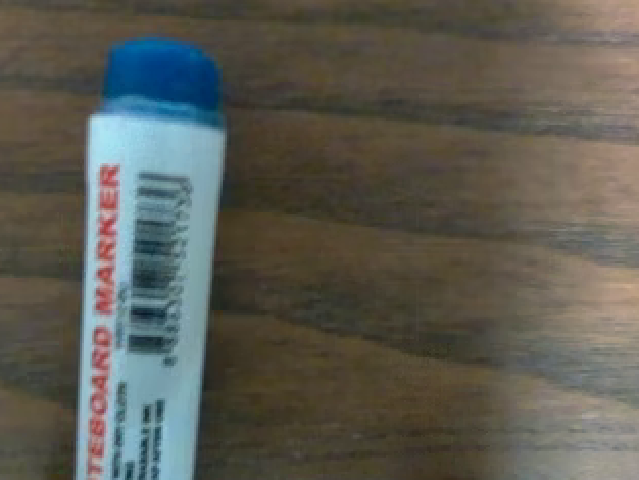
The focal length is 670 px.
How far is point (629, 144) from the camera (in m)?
0.089
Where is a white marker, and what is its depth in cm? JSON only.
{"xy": [158, 123], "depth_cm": 7.2}
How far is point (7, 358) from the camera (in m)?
0.092
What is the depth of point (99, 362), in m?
0.077
